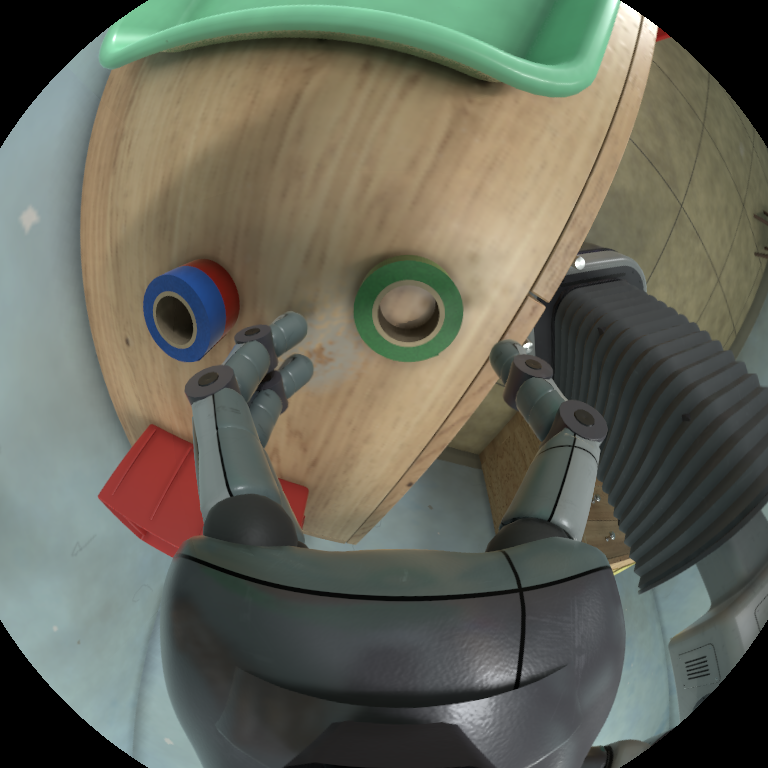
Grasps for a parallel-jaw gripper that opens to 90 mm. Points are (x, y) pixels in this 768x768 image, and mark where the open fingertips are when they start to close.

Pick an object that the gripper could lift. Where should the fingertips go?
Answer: [[174, 253], [227, 352]]

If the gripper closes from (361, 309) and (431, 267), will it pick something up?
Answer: No

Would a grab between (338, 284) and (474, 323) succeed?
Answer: Yes

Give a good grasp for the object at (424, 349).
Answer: [[341, 312], [476, 301]]

